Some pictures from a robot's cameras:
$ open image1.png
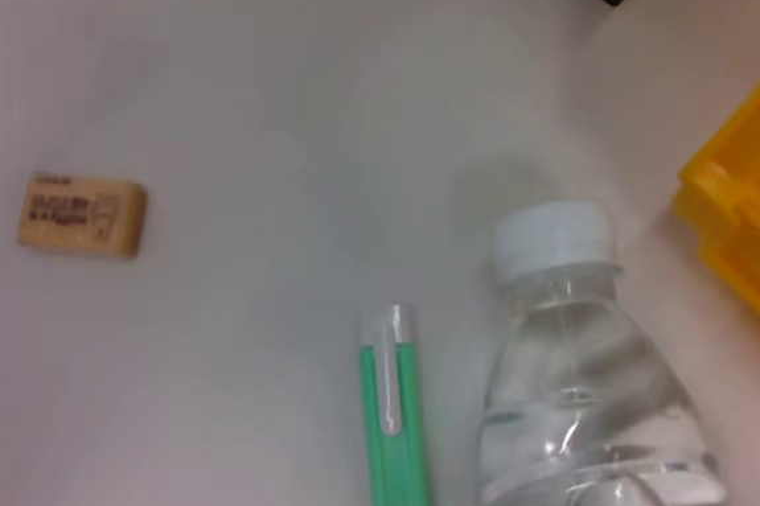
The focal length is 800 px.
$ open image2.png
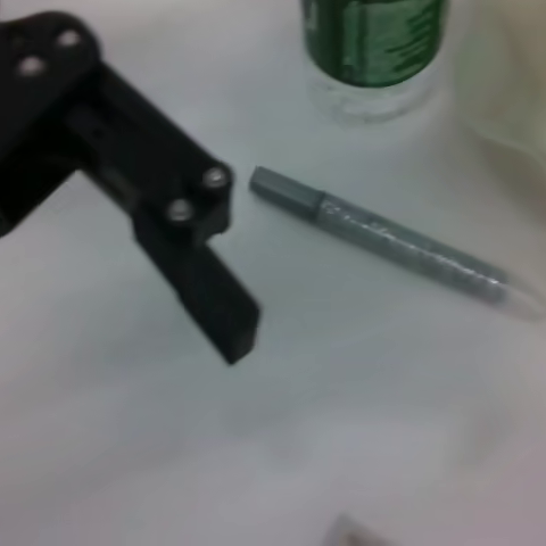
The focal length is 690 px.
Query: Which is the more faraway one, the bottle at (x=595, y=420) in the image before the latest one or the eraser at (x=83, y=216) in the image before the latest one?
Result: the eraser
